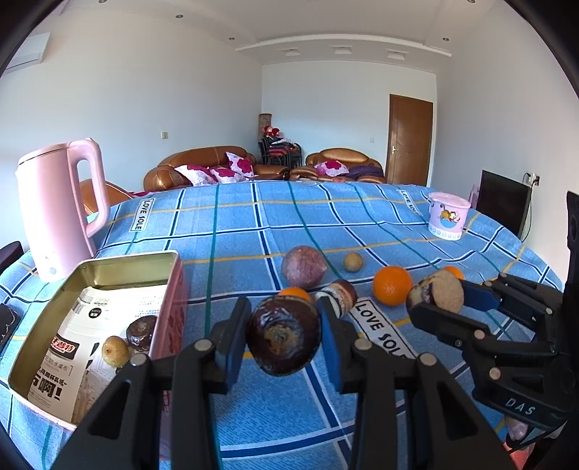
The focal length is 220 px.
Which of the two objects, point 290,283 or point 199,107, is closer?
point 290,283

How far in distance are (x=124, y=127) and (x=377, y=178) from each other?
3558mm

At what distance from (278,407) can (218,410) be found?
0.042m

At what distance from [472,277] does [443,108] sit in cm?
443.0

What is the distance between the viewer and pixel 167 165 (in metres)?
2.206

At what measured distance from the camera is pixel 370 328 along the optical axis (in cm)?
18.8

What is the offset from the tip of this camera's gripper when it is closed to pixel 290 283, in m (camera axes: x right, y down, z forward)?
(0.008, 0.004, 0.102)

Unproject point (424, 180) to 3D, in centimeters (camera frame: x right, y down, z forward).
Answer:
(279.7, -132.9, 358.2)

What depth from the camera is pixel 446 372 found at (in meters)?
0.054

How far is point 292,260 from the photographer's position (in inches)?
9.04

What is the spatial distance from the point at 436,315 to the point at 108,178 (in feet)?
8.517

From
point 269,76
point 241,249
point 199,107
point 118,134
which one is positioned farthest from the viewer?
point 269,76

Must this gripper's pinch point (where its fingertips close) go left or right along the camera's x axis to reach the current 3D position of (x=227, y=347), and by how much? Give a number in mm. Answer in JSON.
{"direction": "left", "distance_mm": 21}

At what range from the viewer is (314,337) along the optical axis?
99 millimetres

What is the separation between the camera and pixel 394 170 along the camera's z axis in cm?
372.7

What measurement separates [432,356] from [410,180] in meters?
4.581

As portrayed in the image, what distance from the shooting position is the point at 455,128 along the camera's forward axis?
2.455m

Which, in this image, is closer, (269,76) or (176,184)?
(176,184)

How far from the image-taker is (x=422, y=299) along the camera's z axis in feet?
0.380

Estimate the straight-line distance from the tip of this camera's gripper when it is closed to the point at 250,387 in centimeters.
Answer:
7.1

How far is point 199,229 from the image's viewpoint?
0.364 m

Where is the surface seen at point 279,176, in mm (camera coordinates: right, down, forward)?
(-56, -1079, 3257)

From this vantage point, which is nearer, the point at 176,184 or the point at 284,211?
the point at 284,211

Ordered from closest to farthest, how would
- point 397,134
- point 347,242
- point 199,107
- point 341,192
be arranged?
point 347,242, point 341,192, point 199,107, point 397,134

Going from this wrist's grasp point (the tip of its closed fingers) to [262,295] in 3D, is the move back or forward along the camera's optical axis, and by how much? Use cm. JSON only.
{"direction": "forward", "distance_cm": 10.2}

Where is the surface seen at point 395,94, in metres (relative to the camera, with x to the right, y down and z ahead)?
(2.134, -2.917, 3.054)

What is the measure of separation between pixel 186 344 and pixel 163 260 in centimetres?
10.2
